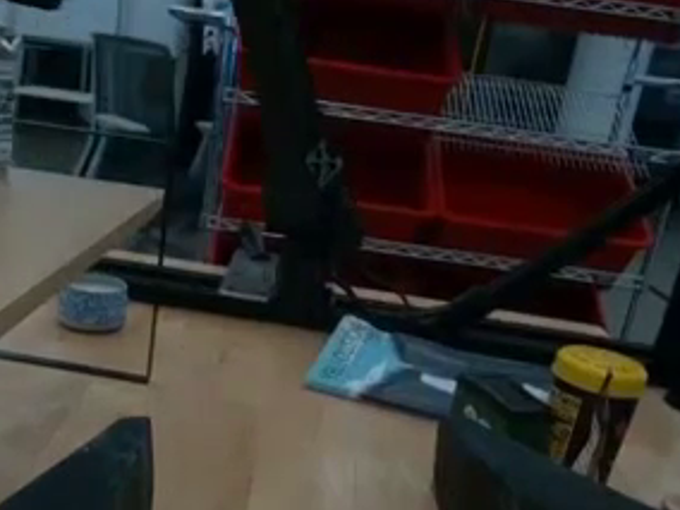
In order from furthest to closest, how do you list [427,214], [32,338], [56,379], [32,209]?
[427,214], [32,338], [56,379], [32,209]

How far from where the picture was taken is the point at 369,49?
6.223 ft

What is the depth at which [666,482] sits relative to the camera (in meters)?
0.57

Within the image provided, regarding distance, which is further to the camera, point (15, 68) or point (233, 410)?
point (233, 410)

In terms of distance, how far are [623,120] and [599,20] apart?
50.2 cm

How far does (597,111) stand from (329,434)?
5.994ft

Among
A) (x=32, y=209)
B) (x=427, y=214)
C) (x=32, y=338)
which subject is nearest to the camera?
(x=32, y=209)

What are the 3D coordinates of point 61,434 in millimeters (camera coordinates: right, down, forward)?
(-174, 112, 460)

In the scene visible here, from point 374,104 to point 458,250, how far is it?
16.75 inches

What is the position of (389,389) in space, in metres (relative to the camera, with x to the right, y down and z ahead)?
(0.037, 0.106, 0.618)

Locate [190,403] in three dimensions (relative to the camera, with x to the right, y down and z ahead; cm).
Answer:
(-10.7, 10.6, 53.9)

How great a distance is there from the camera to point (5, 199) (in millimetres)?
429

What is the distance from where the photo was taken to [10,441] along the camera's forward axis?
43.8cm

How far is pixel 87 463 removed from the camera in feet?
0.28

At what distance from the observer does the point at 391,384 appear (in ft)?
2.06

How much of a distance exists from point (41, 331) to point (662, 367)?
562mm

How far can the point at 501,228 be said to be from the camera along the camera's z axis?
1973mm

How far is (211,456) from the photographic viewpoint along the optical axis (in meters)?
0.47

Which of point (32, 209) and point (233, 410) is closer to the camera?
point (32, 209)

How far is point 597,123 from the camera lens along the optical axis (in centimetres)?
217.1

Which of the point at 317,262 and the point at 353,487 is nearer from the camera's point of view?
the point at 353,487

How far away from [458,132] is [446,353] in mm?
1393

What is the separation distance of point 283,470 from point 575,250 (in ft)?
1.28
